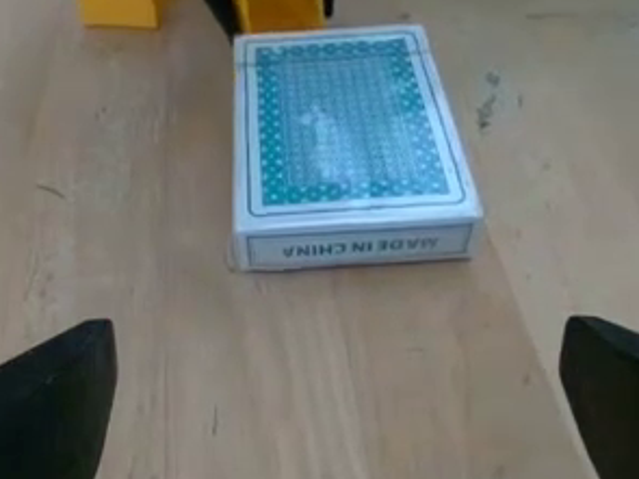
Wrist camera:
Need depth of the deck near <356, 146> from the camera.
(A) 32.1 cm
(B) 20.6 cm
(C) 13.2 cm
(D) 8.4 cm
B
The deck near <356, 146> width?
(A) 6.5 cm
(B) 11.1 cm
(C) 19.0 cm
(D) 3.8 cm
A
